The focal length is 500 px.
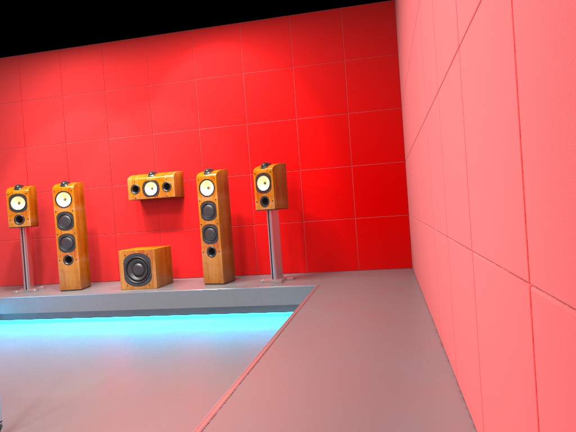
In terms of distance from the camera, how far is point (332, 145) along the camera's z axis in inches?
188

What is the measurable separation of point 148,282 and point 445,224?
336 centimetres

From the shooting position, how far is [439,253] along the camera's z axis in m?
2.05

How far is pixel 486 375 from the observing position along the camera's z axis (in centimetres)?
113

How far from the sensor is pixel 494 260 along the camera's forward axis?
96cm

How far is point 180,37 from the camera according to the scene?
16.5 feet

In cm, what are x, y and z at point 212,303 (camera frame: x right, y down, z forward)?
(-63, 74, 422)

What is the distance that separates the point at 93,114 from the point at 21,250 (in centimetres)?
156

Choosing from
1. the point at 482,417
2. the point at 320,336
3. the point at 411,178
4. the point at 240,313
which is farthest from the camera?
the point at 240,313

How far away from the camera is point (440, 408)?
4.97 ft

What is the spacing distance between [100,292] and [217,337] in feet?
4.91

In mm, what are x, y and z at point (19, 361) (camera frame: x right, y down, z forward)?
(-1776, 965, 3299)

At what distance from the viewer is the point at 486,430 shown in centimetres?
118

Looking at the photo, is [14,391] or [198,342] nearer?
[14,391]

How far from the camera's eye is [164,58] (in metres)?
5.08

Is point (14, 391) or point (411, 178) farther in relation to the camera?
point (411, 178)

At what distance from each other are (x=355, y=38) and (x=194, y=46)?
1.60m

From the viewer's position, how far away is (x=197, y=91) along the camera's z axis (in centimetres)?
502

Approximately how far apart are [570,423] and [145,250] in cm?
425

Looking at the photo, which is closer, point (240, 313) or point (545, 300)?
point (545, 300)

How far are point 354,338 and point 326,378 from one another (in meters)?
0.56

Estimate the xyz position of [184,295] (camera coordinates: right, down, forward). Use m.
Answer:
(-0.88, 0.68, 4.26)

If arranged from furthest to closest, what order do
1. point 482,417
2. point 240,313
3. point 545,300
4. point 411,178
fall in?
point 240,313 > point 411,178 > point 482,417 > point 545,300
